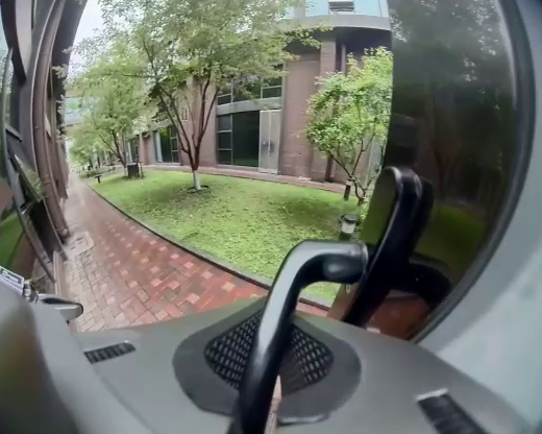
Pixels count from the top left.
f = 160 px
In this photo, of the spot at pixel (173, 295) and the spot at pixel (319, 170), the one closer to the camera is the spot at pixel (173, 295).
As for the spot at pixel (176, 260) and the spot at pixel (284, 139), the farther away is the spot at pixel (284, 139).
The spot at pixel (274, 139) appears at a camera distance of 5.8 meters.
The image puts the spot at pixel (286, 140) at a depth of 5.6 meters.
